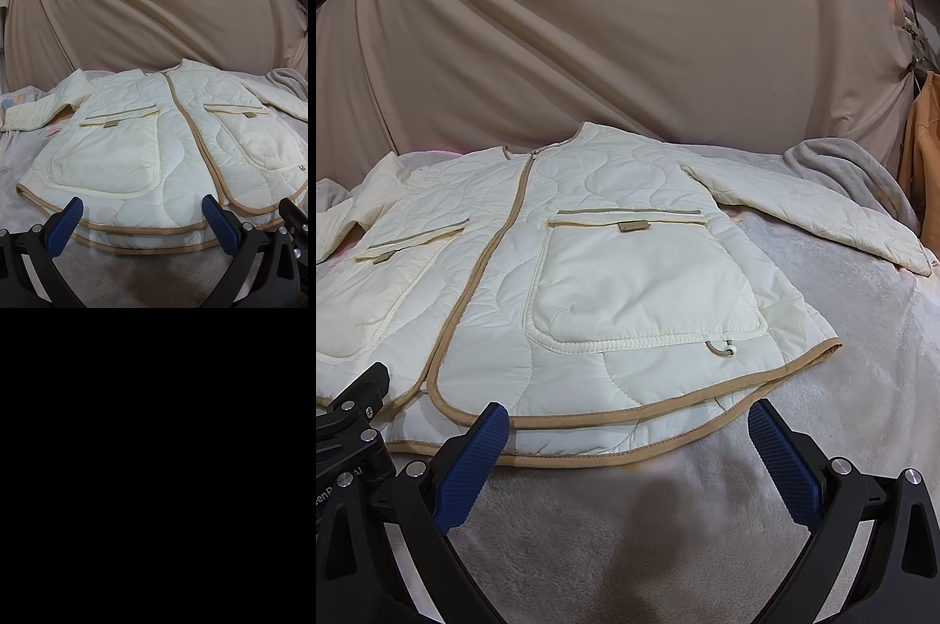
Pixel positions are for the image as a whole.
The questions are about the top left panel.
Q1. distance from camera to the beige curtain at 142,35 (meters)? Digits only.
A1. 0.440

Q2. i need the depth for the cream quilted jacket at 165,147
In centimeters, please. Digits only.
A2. 20.3

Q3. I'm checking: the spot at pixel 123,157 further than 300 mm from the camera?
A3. No

